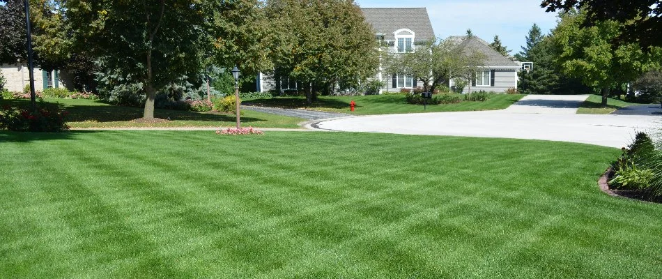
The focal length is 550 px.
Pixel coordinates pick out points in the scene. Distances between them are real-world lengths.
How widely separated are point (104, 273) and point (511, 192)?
6.36 metres

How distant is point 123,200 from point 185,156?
4.53 metres

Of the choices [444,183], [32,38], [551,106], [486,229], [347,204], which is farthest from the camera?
[551,106]

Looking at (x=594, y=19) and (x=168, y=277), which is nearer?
(x=168, y=277)

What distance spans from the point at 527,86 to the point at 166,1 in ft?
177

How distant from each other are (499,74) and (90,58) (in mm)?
43351

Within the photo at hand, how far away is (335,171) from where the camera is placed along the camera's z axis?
422 inches

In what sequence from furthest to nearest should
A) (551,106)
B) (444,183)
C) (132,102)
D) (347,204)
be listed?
1. (551,106)
2. (132,102)
3. (444,183)
4. (347,204)

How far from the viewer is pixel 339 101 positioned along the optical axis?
48.5 metres

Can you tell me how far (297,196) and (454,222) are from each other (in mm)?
2520

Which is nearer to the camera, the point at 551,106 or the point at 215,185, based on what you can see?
the point at 215,185

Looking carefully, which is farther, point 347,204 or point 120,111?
point 120,111

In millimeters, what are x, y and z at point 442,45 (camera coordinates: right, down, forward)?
(9759, -8178, 48250)

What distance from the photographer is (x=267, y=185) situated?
927 cm

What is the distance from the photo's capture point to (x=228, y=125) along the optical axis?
25297 millimetres

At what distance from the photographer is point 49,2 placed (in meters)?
32.1

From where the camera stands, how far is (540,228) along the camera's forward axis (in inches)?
273

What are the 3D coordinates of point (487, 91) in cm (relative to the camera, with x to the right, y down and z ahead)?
(1760, -537, 6222)

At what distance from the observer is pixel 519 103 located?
4775cm

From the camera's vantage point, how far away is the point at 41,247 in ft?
19.7

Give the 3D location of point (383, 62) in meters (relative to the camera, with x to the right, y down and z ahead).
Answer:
(4.67, -6.84, 49.12)

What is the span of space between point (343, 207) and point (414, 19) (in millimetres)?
56197

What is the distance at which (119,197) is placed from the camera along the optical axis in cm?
818
